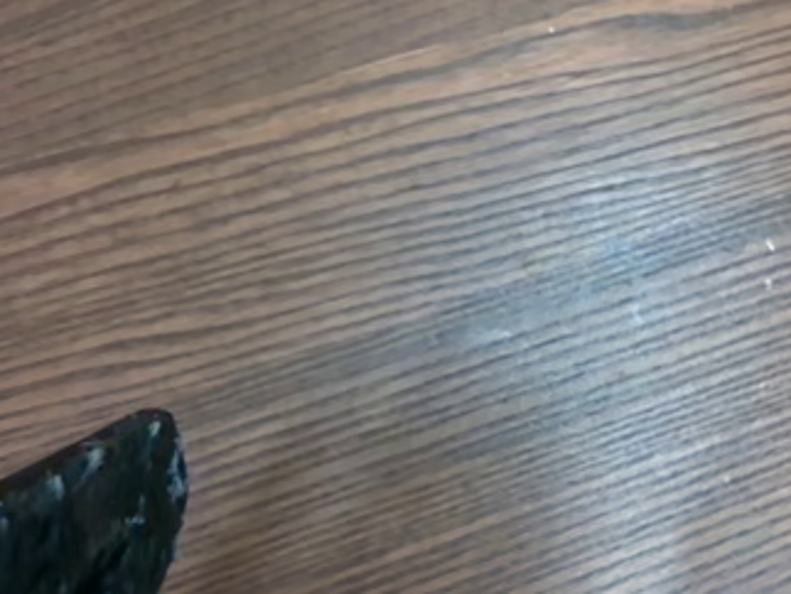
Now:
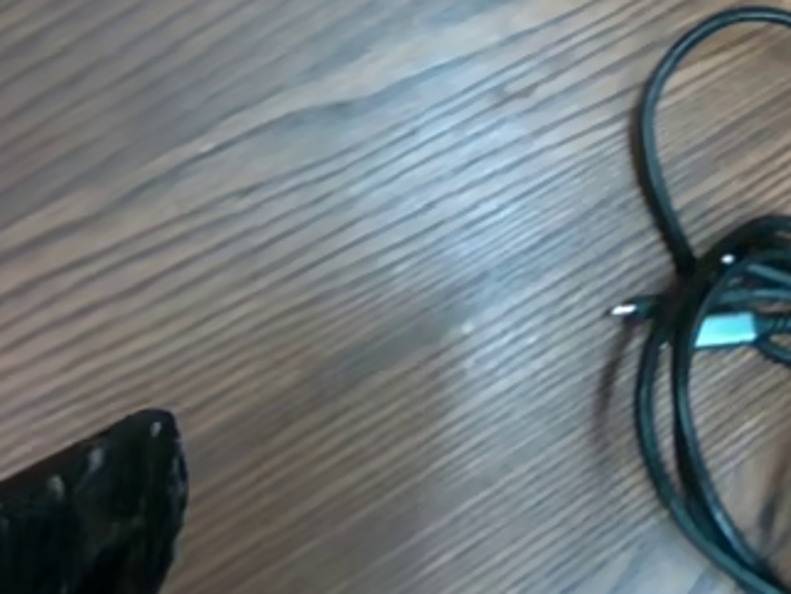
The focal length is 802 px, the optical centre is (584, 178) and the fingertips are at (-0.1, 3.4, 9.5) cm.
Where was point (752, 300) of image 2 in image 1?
out of view
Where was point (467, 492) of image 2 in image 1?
[753, 413]
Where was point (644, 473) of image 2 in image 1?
out of view
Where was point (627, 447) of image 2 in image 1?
out of view
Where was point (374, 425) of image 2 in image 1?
[668, 318]
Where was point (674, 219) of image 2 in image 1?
out of view
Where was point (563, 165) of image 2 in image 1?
out of view
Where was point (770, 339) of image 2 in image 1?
out of view
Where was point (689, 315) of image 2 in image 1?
out of view
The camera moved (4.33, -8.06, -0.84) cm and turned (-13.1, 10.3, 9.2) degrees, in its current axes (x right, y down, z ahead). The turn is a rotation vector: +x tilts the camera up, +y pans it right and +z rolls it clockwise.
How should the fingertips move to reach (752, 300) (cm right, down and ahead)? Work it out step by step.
Same point in image 1: out of view, so can't triangulate
Depth by eye: about 23.4 cm
Right of the camera = (x - centre x) * depth / focal length = (752 - 584) * 23.4 / 802 = 4.9 cm
Down from the camera = (y - centre y) * depth / focal length = (300 - 178) * 23.4 / 802 = 3.6 cm
From the fingertips = (right, down, depth) - fingertips = (4.9, 3.6, 23.4) - (-0.1, 3.4, 9.5) = (5.0, 0.2, 13.9) cm
Between the fingers? no
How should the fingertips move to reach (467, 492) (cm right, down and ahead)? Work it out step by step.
Same point in image 1: (753, 413)
Lens distortion: small
Without the rotation = (753, 413) rotated by (13.1, -10.3, -9.2) degrees = (622, 204)
Shift in y = 204 - 492 = -288 px
Pixels from centre = 204 - 178 = 26 px
Depth = (focal length * move down - pixels from centre * move ahead) / shift = (802 * (-8.06) - 26 * (-0.84)) / (-288) = (-6464.12 - (-21.84)) / (-288) = -6442.28 / (-288) = 22.4 cm
Right of the camera = (x - centre x) * depth / focal length = (467 - 584) * 22.4 / 802 = -3.3 cm
Down from the camera = (y - centre y) * depth / focal length = (492 - 178) * 22.4 / 802 = 8.8 cm
From the fingertips = (right, down, depth) - fingertips = (-3.3, 8.8, 22.4) - (-0.1, 3.4, 9.5) = (-3.2, 5.4, 12.9) cm
Between the fingers? no
